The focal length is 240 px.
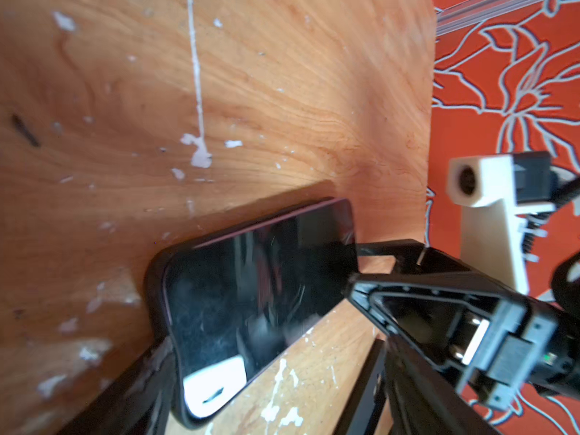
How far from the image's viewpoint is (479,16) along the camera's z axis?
0.536 meters

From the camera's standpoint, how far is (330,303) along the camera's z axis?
0.569ft

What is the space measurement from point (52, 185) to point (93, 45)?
0.045 metres

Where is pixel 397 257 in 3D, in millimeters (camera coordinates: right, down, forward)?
(92, 32, 219)

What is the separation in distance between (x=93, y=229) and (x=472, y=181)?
21.4 centimetres

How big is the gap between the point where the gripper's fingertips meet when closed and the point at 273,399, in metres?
0.096

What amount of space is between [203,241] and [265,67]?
0.101 m

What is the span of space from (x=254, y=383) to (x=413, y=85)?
1.455 feet

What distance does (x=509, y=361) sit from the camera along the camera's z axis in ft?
0.479

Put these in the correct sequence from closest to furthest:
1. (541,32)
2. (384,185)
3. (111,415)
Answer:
1. (111,415)
2. (384,185)
3. (541,32)

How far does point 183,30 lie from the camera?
100mm

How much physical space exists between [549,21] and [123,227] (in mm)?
771

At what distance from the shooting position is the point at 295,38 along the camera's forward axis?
0.523 ft

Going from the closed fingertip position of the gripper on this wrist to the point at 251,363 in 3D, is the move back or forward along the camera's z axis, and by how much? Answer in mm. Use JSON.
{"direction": "forward", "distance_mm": 28}

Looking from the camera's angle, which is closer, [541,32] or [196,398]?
[196,398]

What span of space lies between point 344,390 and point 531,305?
0.183 meters

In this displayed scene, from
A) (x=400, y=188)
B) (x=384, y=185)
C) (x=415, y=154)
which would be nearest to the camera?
(x=384, y=185)

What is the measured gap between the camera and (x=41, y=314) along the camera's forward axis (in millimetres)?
72

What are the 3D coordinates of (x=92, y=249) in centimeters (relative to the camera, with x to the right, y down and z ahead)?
(-6.8, 1.0, 8.1)

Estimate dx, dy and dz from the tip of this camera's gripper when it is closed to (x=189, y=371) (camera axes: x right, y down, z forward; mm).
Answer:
(-34, 10, 2)

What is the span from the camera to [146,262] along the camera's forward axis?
0.312 ft

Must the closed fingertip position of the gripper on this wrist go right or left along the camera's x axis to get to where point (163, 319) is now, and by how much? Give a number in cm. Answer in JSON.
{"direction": "left", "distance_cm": 4.2}

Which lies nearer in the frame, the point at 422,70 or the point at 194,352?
the point at 194,352

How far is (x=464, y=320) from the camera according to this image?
0.152m

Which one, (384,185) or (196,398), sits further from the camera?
(384,185)

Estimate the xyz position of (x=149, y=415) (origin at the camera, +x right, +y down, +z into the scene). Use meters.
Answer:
(-0.047, 0.061, 0.080)

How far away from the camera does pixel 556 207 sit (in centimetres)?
16.7
